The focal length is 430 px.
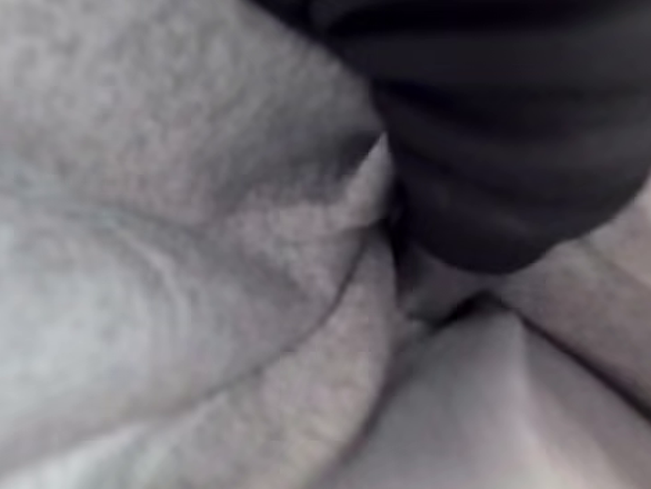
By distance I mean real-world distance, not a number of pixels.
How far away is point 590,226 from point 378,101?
0.04 metres

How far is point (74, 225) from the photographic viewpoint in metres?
0.06

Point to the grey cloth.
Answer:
[85,255]

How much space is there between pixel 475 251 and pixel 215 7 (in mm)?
55

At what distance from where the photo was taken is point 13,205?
0.193 ft

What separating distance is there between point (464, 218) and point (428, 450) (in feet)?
0.14

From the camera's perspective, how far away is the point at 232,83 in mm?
66

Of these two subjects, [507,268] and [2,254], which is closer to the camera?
[2,254]

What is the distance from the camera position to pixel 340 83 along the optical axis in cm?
7.2

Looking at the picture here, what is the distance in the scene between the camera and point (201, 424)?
0.07 metres

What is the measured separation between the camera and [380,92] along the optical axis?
2.81 inches

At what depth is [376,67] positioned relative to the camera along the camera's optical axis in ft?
0.22

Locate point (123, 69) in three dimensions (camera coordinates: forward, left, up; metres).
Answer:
(0.060, 0.028, 0.024)

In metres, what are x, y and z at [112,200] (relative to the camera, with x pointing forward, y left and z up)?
(0.070, 0.035, 0.007)

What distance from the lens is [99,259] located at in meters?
0.06
